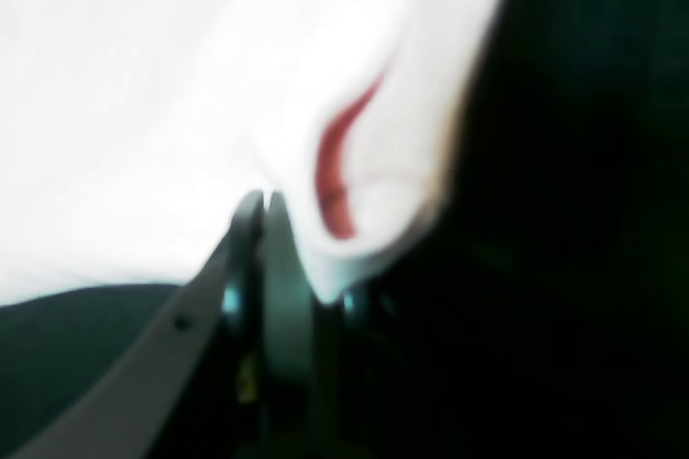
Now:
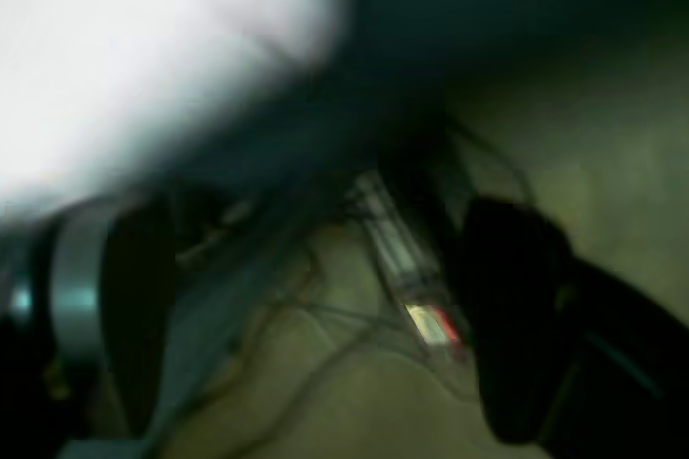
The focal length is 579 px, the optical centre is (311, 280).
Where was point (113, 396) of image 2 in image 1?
on the gripper
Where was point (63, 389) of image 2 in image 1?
on the gripper
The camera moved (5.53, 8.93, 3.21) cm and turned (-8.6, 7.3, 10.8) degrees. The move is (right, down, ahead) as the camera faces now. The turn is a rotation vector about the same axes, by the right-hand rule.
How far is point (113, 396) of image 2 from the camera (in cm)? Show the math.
Match in image 1: it moves with the camera, so can't triangulate
Depth by eye ~ 8.3 cm
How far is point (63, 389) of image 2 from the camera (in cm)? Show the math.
Match in image 1: it moves with the camera, so can't triangulate
Depth by eye ~ 8.1 cm
